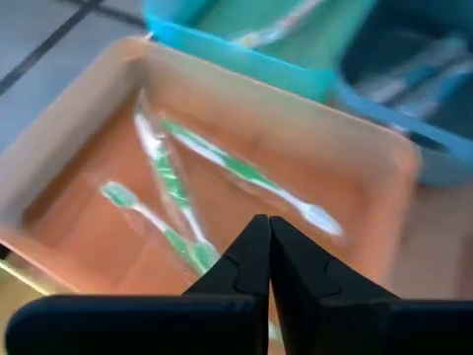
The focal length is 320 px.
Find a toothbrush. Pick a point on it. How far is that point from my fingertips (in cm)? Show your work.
Where the fingertips would meet: pixel (268, 235), depth ≈ 11.0 cm
Toothbrush: pixel (313, 213), depth ≈ 24.2 cm
Ahead = object depth - fingertip depth = 24.2 - 11.0 = 13.2 cm
Right of the fingertips ≈ 4.7 cm
Down from the fingertips ≈ 0.6 cm
Distance = sqrt(ahead^2 + right^2 + down^2) = sqrt(13.2^2 + 4.7^2 + 0.6^2) = 14.0 cm
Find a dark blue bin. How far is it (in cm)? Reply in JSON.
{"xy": [467, 142], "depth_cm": 19.7}
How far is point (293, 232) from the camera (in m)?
0.09
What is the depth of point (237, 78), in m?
0.25
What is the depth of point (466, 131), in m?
0.28
